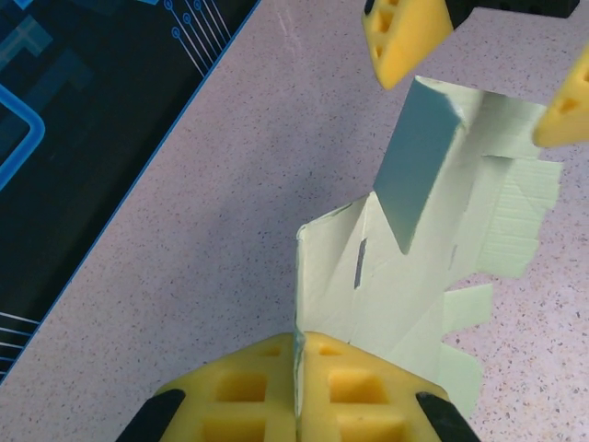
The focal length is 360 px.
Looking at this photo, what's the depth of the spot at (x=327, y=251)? 10.1 cm from the camera.
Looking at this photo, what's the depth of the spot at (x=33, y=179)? 47.6 cm from the camera.
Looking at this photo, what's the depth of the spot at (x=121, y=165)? 58.3 cm from the camera.
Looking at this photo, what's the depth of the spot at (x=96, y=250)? 54.2 cm from the camera.
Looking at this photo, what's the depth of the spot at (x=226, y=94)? 62.8 cm from the camera.
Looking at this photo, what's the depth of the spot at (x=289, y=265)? 44.1 cm from the camera.
